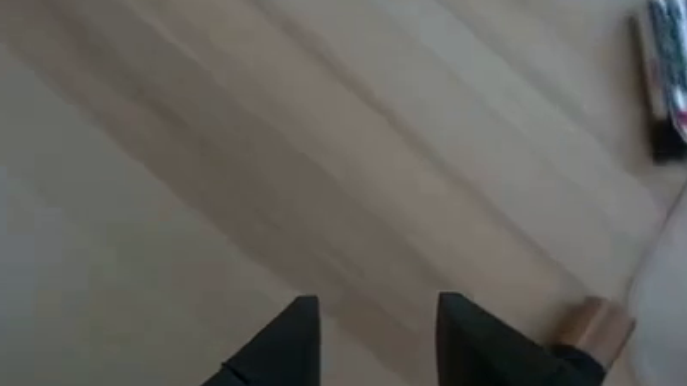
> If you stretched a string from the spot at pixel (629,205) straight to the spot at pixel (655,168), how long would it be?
1.6 centimetres
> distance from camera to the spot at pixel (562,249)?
16.0 centimetres
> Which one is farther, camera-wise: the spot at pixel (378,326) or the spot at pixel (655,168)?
the spot at pixel (655,168)
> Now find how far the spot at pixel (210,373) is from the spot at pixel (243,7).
9.1 centimetres
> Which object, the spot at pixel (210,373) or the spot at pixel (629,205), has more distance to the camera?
the spot at pixel (629,205)
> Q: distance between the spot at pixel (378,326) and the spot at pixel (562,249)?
5.9 centimetres
